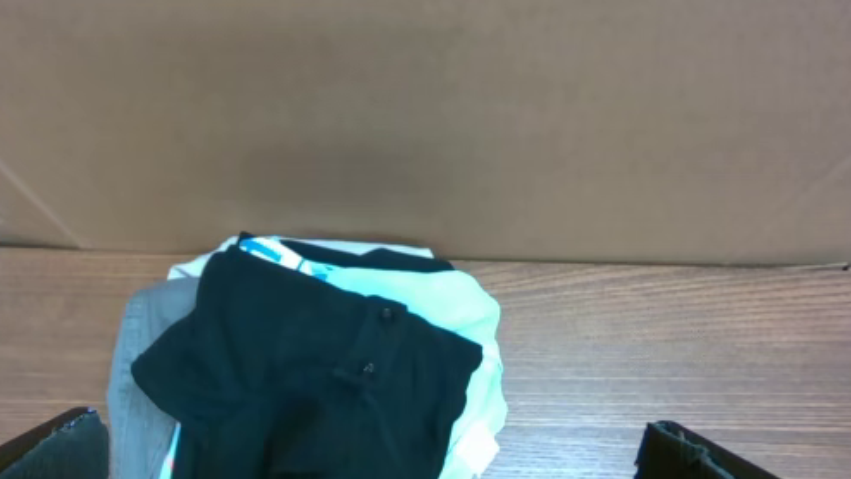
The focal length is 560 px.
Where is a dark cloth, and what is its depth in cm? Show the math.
Position in the image: (307, 379)
Opposite edges: (133, 370), (438, 473)
Size in the image = sqrt((438 - 133)^2 + (473 - 370)^2) = 322 px
True size: about 21.0 cm
Distance = focal length * true size / size in the image = 560 * 21.0 / 322 = 36.5 cm
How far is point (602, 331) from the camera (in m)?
0.54
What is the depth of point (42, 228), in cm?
55.9
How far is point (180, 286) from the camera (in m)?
0.45
